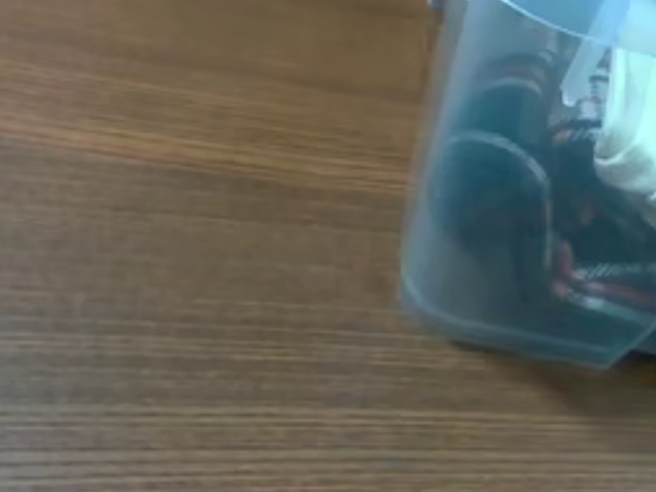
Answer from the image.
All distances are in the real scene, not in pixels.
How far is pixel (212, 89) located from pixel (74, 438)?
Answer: 136 mm.
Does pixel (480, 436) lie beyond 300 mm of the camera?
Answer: No.
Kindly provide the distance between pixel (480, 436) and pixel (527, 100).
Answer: 108 mm.
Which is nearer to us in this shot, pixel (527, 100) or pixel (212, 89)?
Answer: Pixel (527, 100).
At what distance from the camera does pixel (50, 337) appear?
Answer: 241 mm.
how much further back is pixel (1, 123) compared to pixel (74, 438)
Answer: 60 mm.
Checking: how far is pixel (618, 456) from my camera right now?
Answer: 242 mm.
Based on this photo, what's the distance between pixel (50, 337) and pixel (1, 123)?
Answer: 80 mm.
